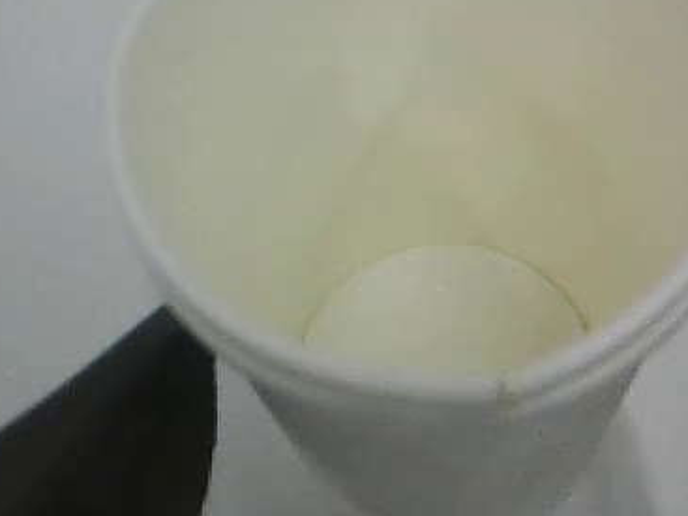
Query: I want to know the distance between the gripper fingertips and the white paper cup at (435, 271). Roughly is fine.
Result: 2 in
